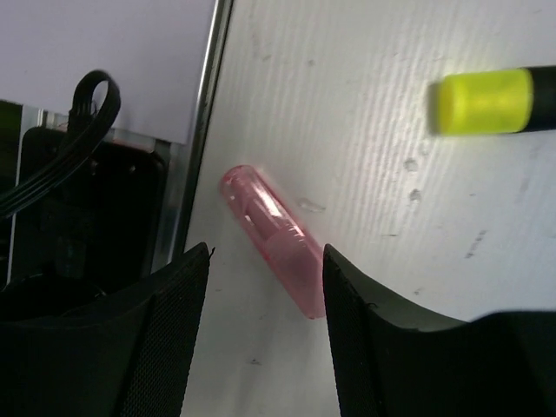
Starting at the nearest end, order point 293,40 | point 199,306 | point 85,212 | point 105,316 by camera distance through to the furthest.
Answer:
point 105,316 < point 199,306 < point 293,40 < point 85,212

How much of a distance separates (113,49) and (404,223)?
0.161m

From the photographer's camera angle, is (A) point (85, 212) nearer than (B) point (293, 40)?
No

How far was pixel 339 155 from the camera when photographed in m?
0.161

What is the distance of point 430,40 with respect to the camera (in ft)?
0.489

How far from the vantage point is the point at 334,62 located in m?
0.154

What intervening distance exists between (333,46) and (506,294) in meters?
0.146

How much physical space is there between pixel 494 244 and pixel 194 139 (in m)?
0.154

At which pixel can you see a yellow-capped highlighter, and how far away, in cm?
[486,99], 14.0 cm

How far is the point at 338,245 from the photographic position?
0.555ft

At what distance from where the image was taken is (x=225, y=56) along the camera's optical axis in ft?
0.515

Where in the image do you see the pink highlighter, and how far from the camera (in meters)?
[274,237], 0.165 meters

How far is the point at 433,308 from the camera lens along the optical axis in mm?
171

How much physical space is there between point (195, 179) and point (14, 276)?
0.372ft

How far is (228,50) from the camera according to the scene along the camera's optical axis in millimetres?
156

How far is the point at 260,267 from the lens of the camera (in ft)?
0.572

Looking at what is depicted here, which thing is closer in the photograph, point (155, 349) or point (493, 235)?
point (155, 349)

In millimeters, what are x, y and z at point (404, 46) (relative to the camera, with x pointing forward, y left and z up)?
(150, -56, 75)

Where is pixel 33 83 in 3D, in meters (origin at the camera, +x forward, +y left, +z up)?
(0.165, 0.120, 0.064)
